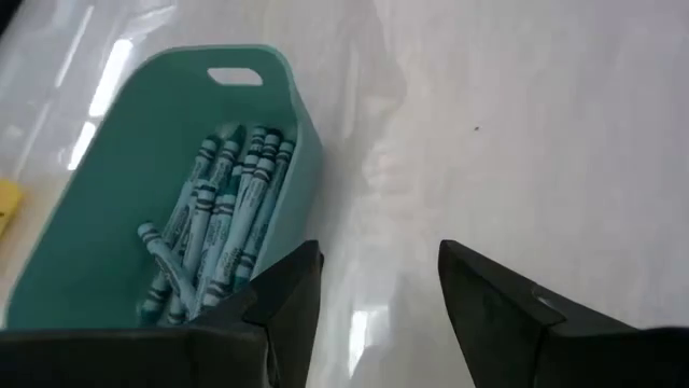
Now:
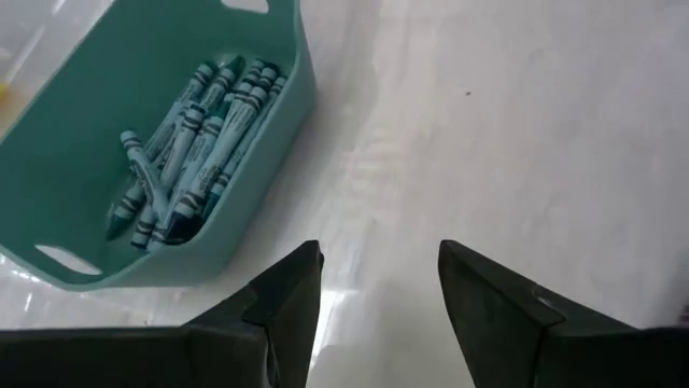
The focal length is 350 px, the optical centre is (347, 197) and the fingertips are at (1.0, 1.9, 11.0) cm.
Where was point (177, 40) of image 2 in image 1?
[177, 124]
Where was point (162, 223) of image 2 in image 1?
[192, 316]
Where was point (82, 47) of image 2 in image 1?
[98, 142]
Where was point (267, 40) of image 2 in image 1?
[265, 107]
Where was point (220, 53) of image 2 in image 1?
[220, 125]
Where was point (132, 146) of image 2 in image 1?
[151, 238]
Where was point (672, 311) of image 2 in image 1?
out of view
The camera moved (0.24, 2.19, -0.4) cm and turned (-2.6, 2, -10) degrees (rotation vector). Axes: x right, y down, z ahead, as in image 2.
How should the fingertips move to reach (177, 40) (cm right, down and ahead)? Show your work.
Match in image 1: (177, 124)
Lens distortion: small
Without the rotation = (177, 124) rotated by (2.6, -2, 10) degrees = (177, 75)
Parallax in y = 75 - 40 = 35 px
Pixels from centre = 75 - 197 = -122 px
Depth = (focal length * move down - pixels from centre * move ahead) / parallax = (350 * 2.19 - (-122) * (-0.4)) / 35 = (766.5 - 48.8) / 35 = 717.7 / 35 = 20.5 cm
Right of the camera ≈ -10.1 cm
Down from the camera ≈ -9.3 cm
From the fingertips = (right, down, depth) - fingertips = (-10.1, -9.3, 20.5) - (1.0, 1.9, 11.0) = (-11.1, -11.2, 9.5) cm
Between the fingers? no
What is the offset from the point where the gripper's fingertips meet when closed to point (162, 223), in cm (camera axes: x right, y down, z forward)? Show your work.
Match in image 1: (192, 316)
Lens distortion: small
Without the rotation = (192, 316) rotated by (2.6, -2, 10) degrees = (162, 271)
Parallax in y = 271 - 223 = 48 px
Pixels from centre = 271 - 197 = 74 px
Depth = (focal length * move down - pixels from centre * move ahead) / parallax = (350 * 2.19 - 74 * (-0.4)) / 48 = (766.5 - (-29.6)) / 48 = 796.1 / 48 = 16.6 cm
Right of the camera = (x - centre x) * depth / focal length = (162 - 347) * 16.6 / 350 = -8.8 cm
Down from the camera = (y - centre y) * depth / focal length = (223 - 197) * 16.6 / 350 = 1.2 cm
From the fingertips = (right, down, depth) - fingertips = (-8.8, 1.2, 16.6) - (1.0, 1.9, 11.0) = (-9.8, -0.7, 5.6) cm
Between the fingers? no
